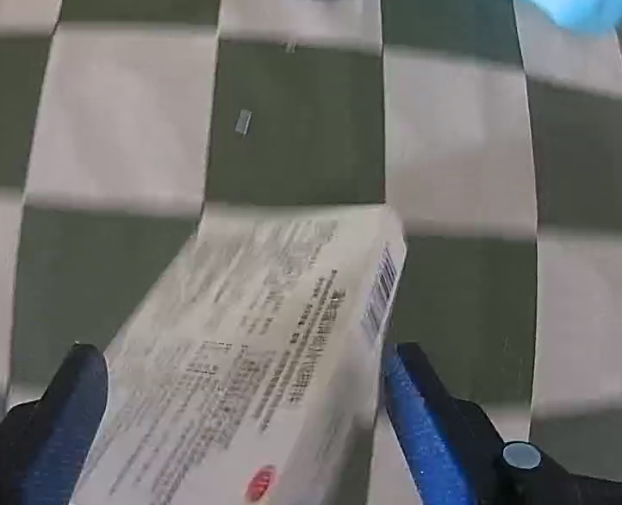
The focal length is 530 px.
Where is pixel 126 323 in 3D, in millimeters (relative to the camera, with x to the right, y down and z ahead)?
(-82, 33, 224)

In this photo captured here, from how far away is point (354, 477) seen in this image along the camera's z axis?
23.4 centimetres

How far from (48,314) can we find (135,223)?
59 mm

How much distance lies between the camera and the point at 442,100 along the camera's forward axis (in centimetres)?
27.1

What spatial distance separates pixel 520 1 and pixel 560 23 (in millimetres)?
30

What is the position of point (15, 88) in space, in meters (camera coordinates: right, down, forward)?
(-0.150, -0.083, 0.230)

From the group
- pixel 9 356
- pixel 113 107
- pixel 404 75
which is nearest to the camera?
pixel 9 356

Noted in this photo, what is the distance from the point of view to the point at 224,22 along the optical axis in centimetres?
25.5

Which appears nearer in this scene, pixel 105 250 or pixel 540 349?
pixel 105 250

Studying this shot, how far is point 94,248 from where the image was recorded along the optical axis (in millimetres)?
227

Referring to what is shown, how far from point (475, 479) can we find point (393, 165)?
7.87 inches

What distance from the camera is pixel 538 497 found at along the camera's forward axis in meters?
0.07

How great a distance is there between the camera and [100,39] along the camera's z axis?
0.794ft

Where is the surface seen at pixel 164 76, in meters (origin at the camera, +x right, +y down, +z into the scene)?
(-0.072, -0.088, 0.245)

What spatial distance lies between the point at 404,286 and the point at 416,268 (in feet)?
0.04

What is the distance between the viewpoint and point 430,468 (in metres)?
0.09

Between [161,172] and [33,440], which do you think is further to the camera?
[161,172]

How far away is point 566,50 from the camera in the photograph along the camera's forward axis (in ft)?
0.97

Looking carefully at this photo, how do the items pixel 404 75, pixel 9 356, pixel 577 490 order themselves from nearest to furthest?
1. pixel 577 490
2. pixel 9 356
3. pixel 404 75

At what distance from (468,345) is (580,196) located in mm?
113

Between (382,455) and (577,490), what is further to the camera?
(382,455)

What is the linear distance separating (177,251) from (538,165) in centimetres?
19.9

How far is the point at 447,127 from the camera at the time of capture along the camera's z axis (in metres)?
0.27
